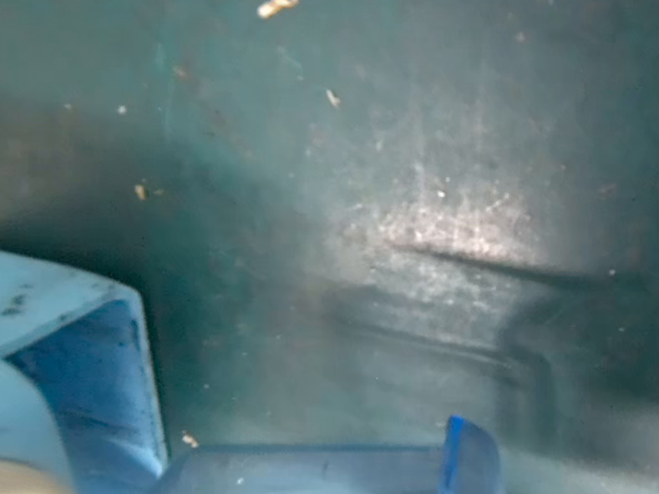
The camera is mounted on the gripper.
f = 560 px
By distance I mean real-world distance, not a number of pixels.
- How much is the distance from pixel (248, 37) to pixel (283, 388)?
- 6.8 centimeters.
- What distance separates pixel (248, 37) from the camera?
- 10.9 centimeters.
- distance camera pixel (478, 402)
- 11.1 centimeters.
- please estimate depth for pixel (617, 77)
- 8.1 centimeters.
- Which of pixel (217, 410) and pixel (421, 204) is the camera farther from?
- Pixel (217, 410).
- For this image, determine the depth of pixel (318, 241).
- 11.6 centimeters.
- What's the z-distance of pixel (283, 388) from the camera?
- 13.2 centimeters.
